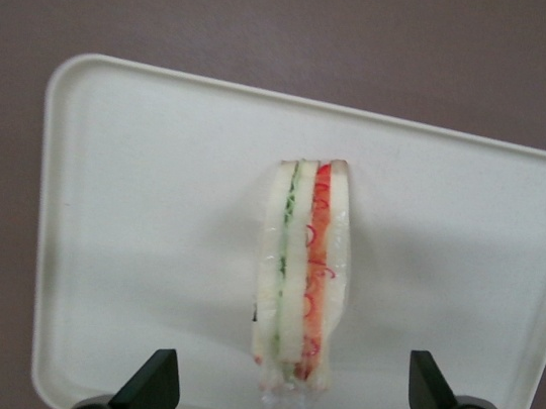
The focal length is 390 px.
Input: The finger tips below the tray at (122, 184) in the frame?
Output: yes
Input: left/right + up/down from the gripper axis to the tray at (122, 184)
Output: 131 mm left, 65 mm up
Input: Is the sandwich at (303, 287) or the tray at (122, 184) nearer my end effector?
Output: sandwich
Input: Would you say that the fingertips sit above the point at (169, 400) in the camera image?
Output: yes
